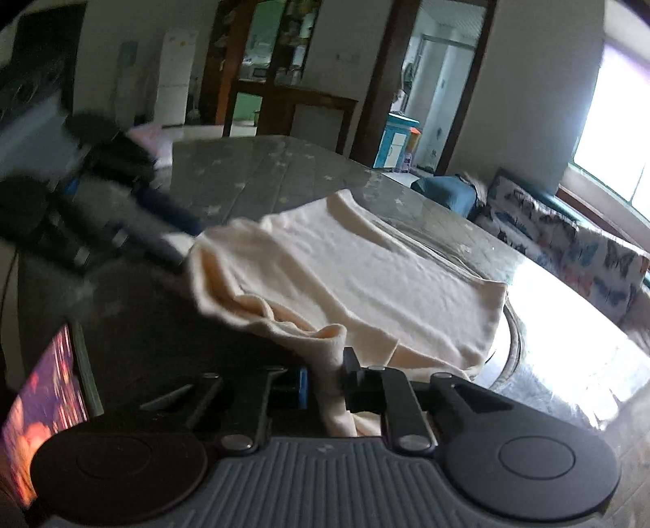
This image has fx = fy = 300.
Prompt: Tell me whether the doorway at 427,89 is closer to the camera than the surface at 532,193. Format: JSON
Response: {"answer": false}

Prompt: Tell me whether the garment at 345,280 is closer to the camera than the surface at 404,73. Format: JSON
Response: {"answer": true}

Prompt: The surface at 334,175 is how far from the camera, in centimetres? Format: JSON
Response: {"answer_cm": 56.7}

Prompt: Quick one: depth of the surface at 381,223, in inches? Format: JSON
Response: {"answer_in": 16.2}

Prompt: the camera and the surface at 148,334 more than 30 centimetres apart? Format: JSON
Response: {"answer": false}

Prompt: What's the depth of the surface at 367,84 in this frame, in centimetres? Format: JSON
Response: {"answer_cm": 204.1}

